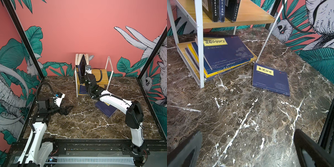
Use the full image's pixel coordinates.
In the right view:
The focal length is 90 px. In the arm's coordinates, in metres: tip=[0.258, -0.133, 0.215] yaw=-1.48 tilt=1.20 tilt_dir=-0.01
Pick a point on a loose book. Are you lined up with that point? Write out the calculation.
Loose book: pixel (270, 79)
Where the gripper would land if lowered straight down: (225, 155)
Gap right in the image ~ 0.175 m
Gap up in the image ~ 0.275 m
Image right, in the arm's axes = (cos(yaw), sin(yaw)) = (cos(-1.48), sin(-1.48)) = (0.091, -0.996)
Image up, in the arm's axes = (-sin(yaw), cos(yaw)) = (0.996, 0.091)
Move = gap right * image right + gap up * image up = 0.175 * (0.091, -0.996) + 0.275 * (0.996, 0.091) = (0.290, -0.149) m
Target = tip + move = (0.258, -0.133) + (0.290, -0.149) = (0.548, -0.282) m
Distance to move = sqrt(0.290**2 + (-0.149)**2) = 0.326 m
Lined up (within 0.02 m)? 0.326 >= 0.02, so no
